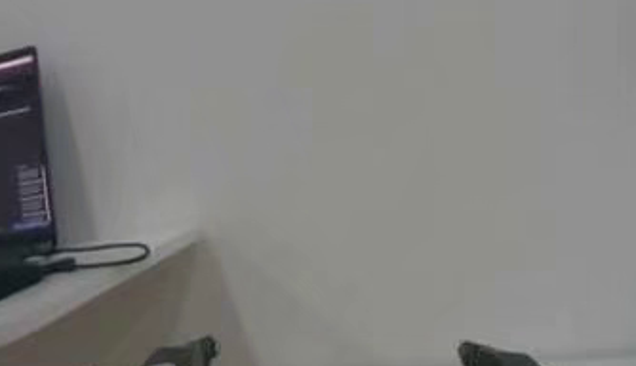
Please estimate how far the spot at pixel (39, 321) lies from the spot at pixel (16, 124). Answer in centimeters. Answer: Roughly 39.3cm.
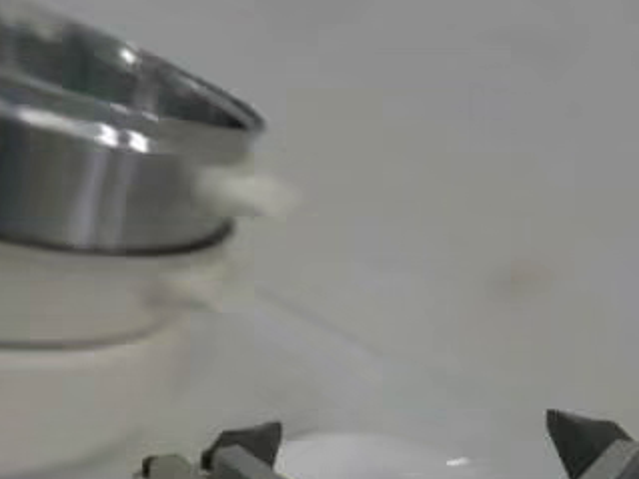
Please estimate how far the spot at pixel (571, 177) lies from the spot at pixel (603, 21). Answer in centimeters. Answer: Roughly 12.4cm.
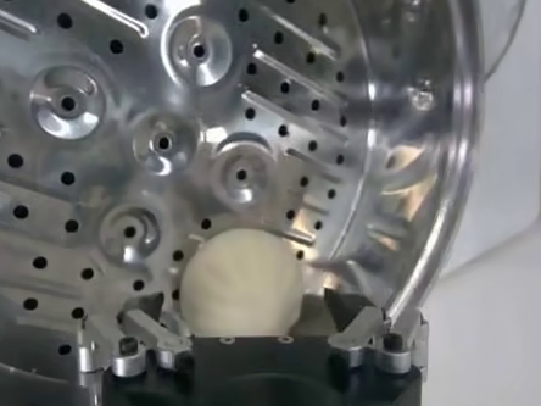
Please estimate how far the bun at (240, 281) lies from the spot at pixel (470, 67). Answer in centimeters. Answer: Roughly 16.6cm.
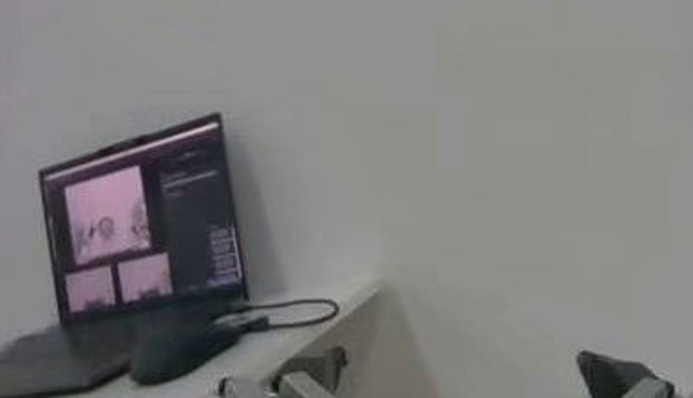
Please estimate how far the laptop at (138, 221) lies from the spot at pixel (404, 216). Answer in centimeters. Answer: Roughly 40.4cm.
